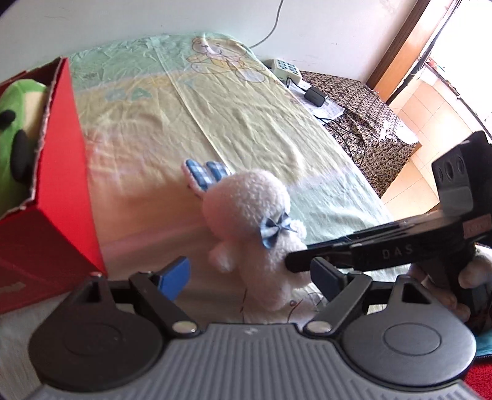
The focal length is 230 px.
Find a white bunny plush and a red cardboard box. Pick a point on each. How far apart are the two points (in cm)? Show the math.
White bunny plush: pixel (246, 206), depth ≈ 17.8 cm
Red cardboard box: pixel (58, 215), depth ≈ 9.5 cm
Gap across the image ≈ 10.5 cm
Depth gap = 17.8 − 9.5 = 8.3 cm
Total distance = √(gap across the image² + depth gap²) = √(10.5² + 8.3²) = 13.4 cm
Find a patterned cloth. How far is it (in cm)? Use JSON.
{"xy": [366, 117], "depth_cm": 78.5}
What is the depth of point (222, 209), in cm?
18.0
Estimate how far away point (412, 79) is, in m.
1.09
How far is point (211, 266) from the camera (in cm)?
20.9
